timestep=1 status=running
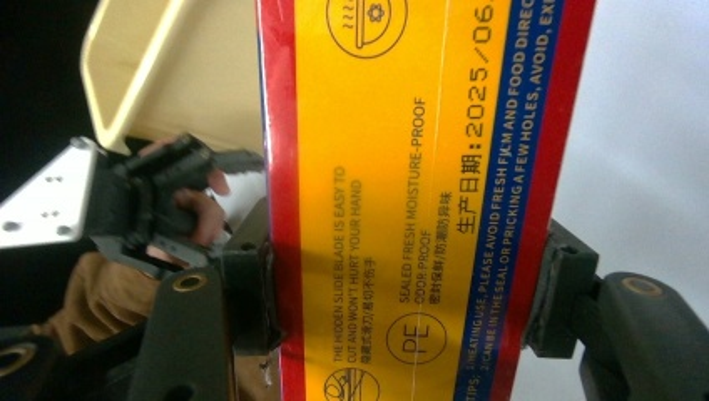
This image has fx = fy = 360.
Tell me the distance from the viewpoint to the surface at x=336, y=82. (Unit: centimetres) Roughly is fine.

7 cm

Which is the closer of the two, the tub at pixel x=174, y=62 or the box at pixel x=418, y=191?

the box

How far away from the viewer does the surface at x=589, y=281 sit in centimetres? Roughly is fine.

7 cm

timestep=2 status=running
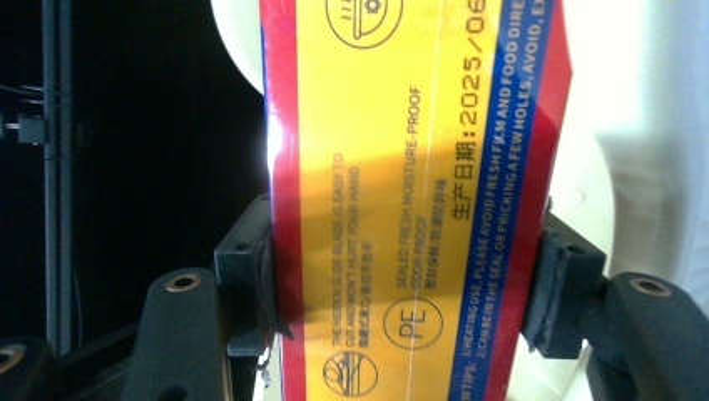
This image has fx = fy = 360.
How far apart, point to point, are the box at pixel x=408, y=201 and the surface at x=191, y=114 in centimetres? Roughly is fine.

78 cm

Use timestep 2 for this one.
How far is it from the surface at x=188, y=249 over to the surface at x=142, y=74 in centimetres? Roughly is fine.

38 cm

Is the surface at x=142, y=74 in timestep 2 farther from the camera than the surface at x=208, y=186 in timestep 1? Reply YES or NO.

YES

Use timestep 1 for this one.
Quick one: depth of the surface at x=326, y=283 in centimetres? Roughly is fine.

8 cm

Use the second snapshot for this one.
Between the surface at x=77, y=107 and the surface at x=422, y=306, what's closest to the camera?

the surface at x=422, y=306

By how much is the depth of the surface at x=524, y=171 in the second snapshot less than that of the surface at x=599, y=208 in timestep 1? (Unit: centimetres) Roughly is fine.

13 cm

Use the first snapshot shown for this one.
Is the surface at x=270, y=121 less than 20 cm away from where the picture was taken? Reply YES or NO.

YES

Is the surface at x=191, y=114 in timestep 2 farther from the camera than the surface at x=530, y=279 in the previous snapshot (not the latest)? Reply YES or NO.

YES

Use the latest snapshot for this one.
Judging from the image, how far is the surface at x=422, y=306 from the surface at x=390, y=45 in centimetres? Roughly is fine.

6 cm

